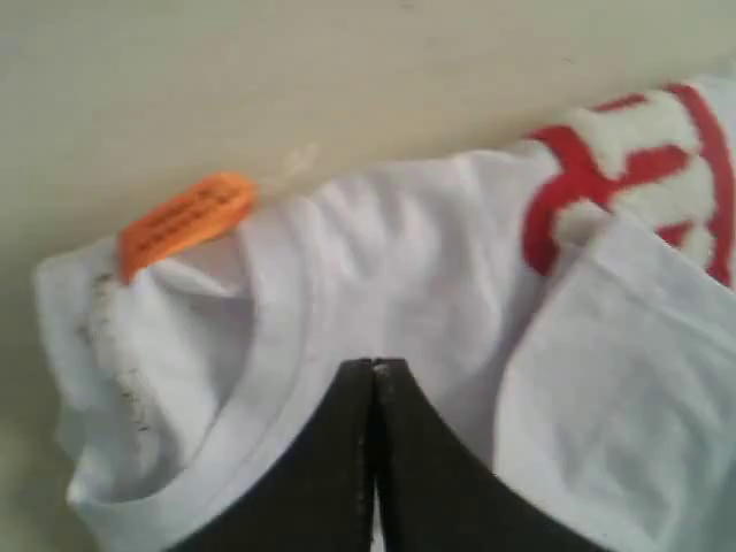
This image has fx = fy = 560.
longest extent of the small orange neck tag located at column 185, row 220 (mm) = 48
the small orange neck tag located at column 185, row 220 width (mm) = 17
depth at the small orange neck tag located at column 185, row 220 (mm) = 181
